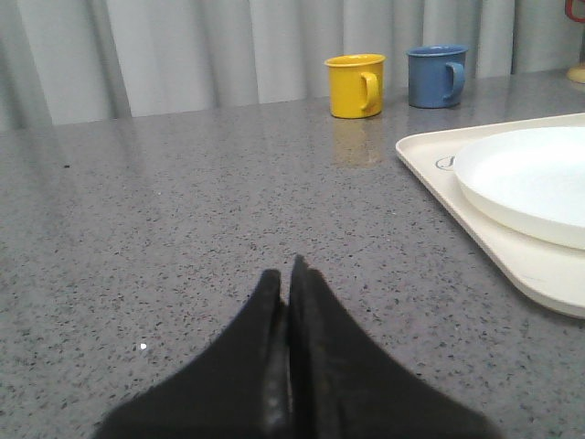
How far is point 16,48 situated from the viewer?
0.662 metres

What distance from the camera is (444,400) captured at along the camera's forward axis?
64 millimetres

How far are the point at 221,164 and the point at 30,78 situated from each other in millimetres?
414

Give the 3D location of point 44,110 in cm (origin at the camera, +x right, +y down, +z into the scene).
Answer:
(-38.3, -13.7, 69.5)

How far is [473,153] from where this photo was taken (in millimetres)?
373

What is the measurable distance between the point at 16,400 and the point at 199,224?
164 millimetres

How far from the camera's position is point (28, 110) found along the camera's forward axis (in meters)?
0.699

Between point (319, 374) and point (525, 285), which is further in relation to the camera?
point (525, 285)

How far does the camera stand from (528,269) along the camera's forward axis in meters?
0.249

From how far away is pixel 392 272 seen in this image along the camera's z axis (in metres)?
0.261

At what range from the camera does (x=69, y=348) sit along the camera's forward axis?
0.228 meters

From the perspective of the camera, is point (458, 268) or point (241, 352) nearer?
point (241, 352)

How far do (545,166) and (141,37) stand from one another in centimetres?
54.8

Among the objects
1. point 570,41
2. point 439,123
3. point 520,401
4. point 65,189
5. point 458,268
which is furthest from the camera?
point 570,41

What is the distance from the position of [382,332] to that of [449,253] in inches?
3.22

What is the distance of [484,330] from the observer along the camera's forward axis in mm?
212

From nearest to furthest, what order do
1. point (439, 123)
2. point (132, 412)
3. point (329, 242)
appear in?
point (132, 412) < point (329, 242) < point (439, 123)

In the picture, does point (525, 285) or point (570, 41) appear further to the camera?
point (570, 41)

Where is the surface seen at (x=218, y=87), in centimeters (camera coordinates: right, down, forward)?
(-11.6, -17.4, 70.1)

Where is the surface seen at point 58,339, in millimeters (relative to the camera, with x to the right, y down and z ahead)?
(-123, 73, 236)

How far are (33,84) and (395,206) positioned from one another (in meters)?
0.608

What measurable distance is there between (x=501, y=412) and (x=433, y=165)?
0.831 ft

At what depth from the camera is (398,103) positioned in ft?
2.038
